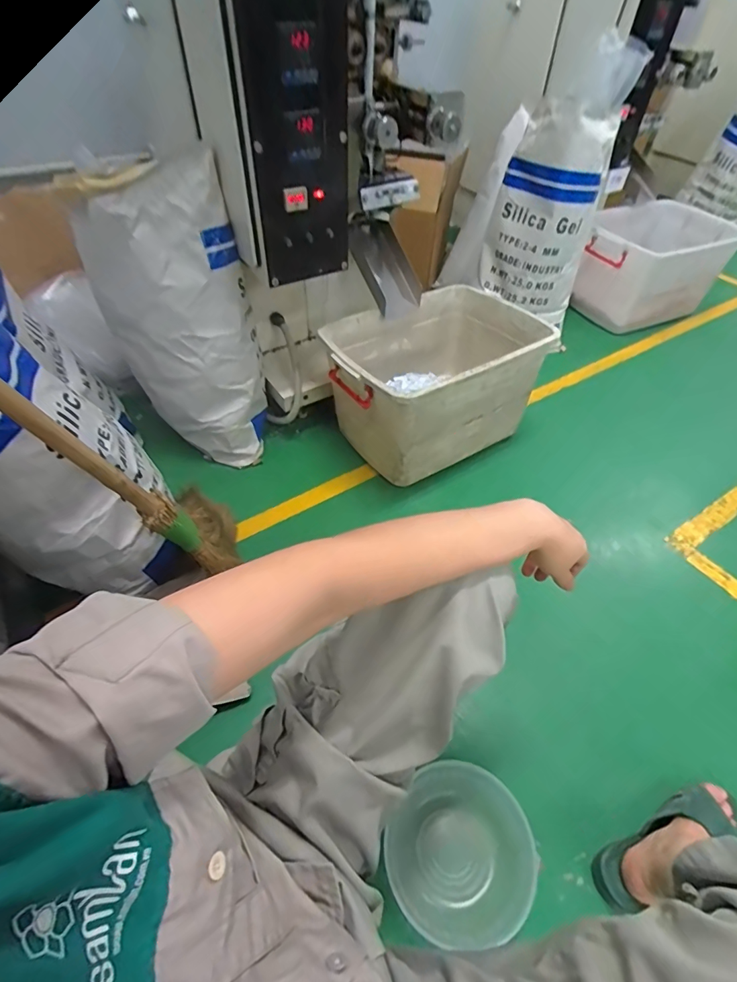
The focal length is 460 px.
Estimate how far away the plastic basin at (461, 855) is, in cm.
69.5
